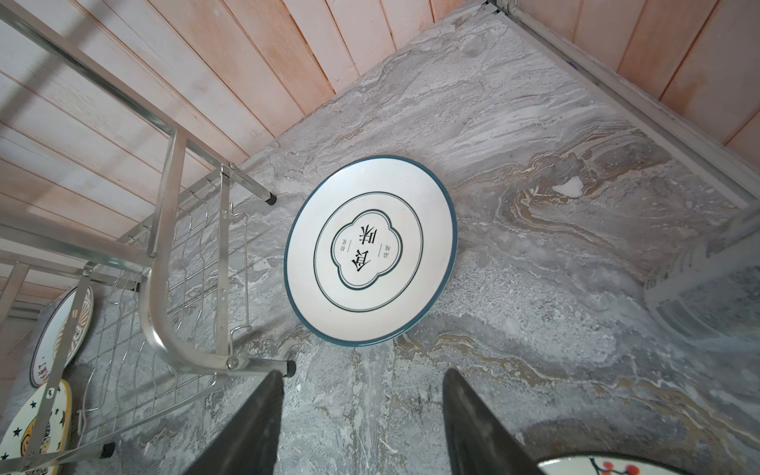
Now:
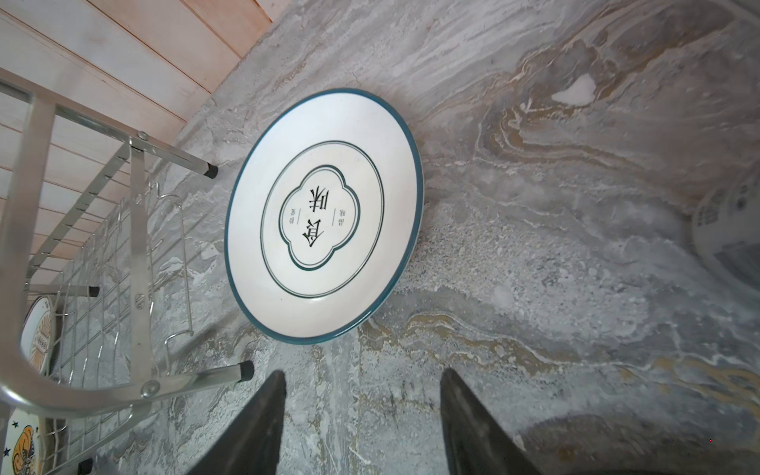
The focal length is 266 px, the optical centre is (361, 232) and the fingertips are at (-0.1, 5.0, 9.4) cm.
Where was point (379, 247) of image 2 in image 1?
[417, 278]
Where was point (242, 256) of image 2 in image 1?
[298, 272]
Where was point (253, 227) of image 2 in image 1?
[308, 249]
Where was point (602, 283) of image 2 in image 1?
[584, 323]
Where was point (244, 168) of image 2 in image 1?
[307, 202]
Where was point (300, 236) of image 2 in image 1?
[349, 261]
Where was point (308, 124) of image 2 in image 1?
[364, 176]
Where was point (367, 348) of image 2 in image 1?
[401, 357]
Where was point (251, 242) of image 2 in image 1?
[306, 261]
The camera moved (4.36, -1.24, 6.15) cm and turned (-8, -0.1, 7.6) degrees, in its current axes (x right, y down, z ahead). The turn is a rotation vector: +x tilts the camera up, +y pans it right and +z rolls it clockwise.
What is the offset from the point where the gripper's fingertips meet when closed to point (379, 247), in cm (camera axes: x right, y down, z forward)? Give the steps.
Match in image 1: (417, 278)
Lens distortion: small
Corrected for the turn = (417, 278) rotated by (8, 0.1, -7.6) degrees = (420, 233)
Parallax in x = 420 - 379 = 41 px
Pixels from centre = 420 - 361 = 59 px
Depth = (focal length * move right - pixels from centre * move ahead) / parallax = (266 * 4.36 - 59 * 6.15) / 41 = (1159.76 - 362.85) / 41 = 796.91 / 41 = 19.4 cm
Right of the camera = (x - centre x) * depth / focal length = (379 - 361) * 19.4 / 266 = 1.3 cm
Down from the camera = (y - centre y) * depth / focal length = (247 - 232) * 19.4 / 266 = 1.1 cm
From the fingertips = (right, down, depth) - fingertips = (1.3, 1.1, 19.4) - (-0.1, 5.0, 9.4) = (1.4, -3.9, 10.0) cm
If I closed now, would that point be between the fingertips? no
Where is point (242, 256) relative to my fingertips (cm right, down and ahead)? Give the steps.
Match in image 1: (298, 272)
Lens distortion: small
Corrected for the turn = (298, 272) rotated by (8, 0.1, -7.6) degrees = (303, 242)
Parallax in x = 303 - 242 = 61 px
Pixels from centre = 303 - 361 = -58 px
Depth = (focal length * move right - pixels from centre * move ahead) / parallax = (266 * 4.36 - (-58) * 6.15) / 61 = (1159.76 - (-356.7)) / 61 = 1516.46 / 61 = 24.9 cm
Right of the camera ~ -11.1 cm
Down from the camera ~ 2.1 cm
From the fingertips = (right, down, depth) - fingertips = (-11.1, 2.1, 24.9) - (-0.1, 5.0, 9.4) = (-11.0, -2.9, 15.5) cm
If I closed now, would that point be between the fingertips? no
